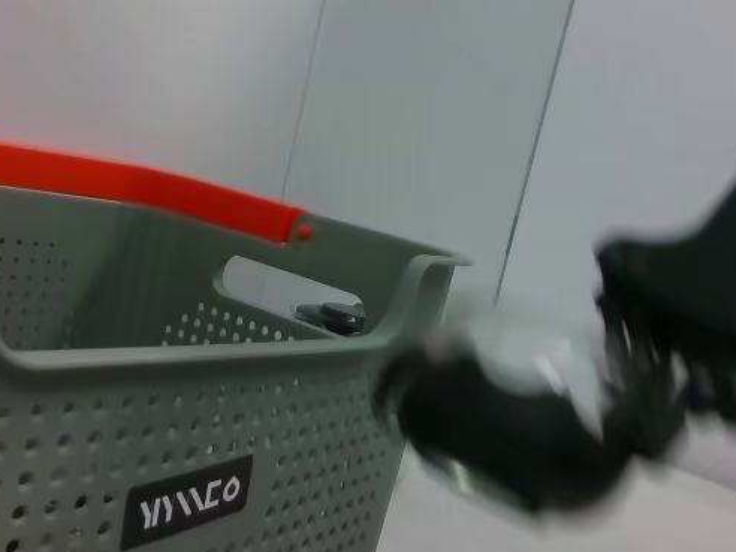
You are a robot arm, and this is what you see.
<question>From the camera, how far is point (39, 59)? In millimeters, please.</question>
<answer>509</answer>
<question>Less than 230 mm from the camera: is that where point (41, 171) is?</question>
<answer>no</answer>
<question>Which is the closer of the two, point (524, 533) or point (436, 102)?</question>
<answer>point (524, 533)</answer>
<question>Depth of point (343, 18) from the viewer? In millimeters, please.</question>
<answer>699</answer>
<question>Please compute the straight-line distance between point (39, 59) and point (524, 533). In millimeters, please.</question>
<answer>448</answer>
